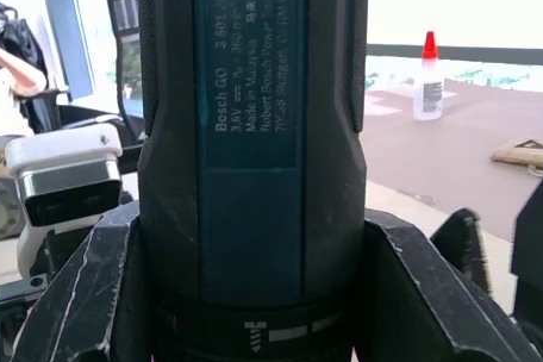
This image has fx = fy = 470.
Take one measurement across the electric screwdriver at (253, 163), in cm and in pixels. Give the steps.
Actual size ~ 3.4 cm
Edges: (139, 163), (363, 163)
Size in the image = 363 - 139 = 224 px
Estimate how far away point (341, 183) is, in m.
0.069
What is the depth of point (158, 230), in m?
0.072
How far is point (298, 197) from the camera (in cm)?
6.6
